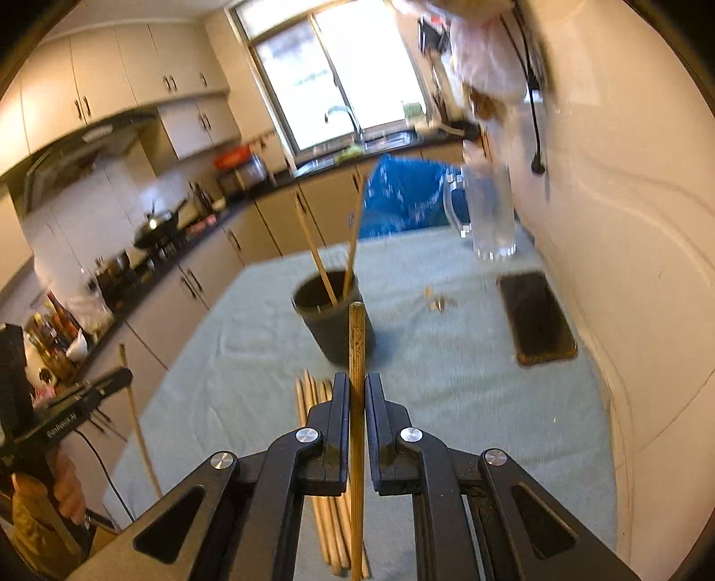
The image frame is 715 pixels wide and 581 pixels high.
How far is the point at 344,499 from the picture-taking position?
214 mm

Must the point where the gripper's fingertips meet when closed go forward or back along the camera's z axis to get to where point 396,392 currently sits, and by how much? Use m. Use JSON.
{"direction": "forward", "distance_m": 0.167}

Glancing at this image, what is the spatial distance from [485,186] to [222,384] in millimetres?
513

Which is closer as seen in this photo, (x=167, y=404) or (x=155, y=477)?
(x=155, y=477)

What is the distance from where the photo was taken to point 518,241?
432 millimetres

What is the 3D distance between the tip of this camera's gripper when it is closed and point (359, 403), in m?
0.023

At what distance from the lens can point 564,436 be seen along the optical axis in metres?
0.180

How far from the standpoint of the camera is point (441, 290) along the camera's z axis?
0.404 meters

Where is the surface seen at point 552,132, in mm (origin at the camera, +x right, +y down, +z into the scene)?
(411, -364, 360)

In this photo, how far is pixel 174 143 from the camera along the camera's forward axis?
1225 millimetres

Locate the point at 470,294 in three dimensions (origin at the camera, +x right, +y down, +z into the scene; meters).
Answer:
(0.173, -0.021, 0.375)

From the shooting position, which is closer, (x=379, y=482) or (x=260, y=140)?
(x=379, y=482)

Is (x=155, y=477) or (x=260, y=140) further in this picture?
(x=260, y=140)

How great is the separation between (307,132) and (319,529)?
7.700 feet

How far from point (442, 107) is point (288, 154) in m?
1.116

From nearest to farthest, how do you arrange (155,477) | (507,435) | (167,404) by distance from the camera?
(507,435) → (155,477) → (167,404)

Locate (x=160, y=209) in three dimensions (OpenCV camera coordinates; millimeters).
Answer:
(-1324, -684, 1463)

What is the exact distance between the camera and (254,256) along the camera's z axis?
163.0 cm

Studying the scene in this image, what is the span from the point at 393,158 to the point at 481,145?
24.75 inches

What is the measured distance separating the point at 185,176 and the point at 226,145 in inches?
21.31

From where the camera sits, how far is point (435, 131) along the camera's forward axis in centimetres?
119.2

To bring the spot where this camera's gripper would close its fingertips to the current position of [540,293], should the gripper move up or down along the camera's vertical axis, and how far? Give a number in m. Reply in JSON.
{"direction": "up", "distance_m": 0.058}

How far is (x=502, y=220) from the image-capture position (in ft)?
1.236

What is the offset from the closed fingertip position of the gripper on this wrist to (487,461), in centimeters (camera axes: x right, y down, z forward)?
(3.5, 0.5, -7.0)

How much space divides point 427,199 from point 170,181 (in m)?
1.818

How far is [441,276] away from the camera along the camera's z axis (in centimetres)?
43.0

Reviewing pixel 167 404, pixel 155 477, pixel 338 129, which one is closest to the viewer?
pixel 155 477
